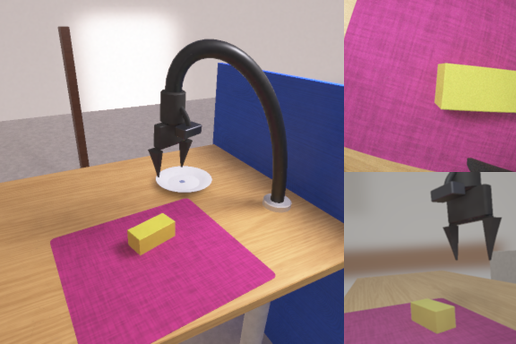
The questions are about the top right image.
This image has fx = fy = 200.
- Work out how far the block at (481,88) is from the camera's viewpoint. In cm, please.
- Approximately 24.8 centimeters.
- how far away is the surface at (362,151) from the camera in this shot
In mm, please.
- Approximately 285 millimeters.
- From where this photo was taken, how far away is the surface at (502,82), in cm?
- 25.2 centimeters.
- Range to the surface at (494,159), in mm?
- 318 millimeters from the camera.
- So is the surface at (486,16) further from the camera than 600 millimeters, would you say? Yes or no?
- No
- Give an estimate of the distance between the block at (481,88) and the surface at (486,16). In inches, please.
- Roughly 4.8 inches in a straight line.
